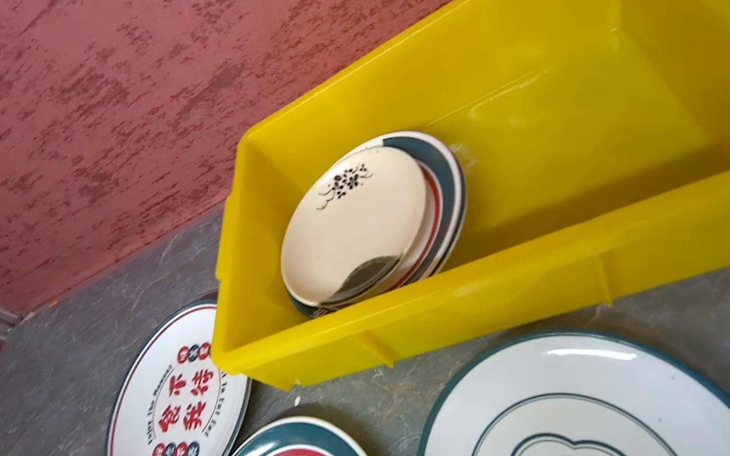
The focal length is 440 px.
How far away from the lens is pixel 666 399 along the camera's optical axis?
0.24m

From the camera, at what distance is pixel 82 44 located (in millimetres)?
436

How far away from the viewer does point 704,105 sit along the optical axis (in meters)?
0.30

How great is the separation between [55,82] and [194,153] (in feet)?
0.55

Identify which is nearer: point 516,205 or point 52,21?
point 516,205

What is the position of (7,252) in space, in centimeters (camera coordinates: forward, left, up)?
(66.0, 58.4, -3.8)

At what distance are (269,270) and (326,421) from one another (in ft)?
0.43

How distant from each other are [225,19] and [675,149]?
1.323 ft

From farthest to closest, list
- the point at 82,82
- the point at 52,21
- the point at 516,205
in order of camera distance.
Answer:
the point at 82,82 → the point at 52,21 → the point at 516,205

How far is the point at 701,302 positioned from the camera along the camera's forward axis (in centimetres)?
27.1

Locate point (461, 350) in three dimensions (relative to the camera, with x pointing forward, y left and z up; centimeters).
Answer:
(32.6, -6.9, -8.5)

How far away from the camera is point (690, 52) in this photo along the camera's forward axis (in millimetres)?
295

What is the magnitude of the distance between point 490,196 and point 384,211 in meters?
0.09

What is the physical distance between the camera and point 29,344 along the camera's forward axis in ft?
2.24

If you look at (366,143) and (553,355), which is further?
(366,143)

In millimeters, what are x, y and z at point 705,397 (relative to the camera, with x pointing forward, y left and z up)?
(235, -172, -81)

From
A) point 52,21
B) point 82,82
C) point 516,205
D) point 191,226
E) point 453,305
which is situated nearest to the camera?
point 453,305

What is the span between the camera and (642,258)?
0.25 m

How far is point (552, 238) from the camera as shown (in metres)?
0.23

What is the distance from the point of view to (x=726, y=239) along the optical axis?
242 millimetres

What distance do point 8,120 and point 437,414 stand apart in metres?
0.56

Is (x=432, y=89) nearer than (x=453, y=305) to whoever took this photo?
No

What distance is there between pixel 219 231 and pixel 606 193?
0.44 m
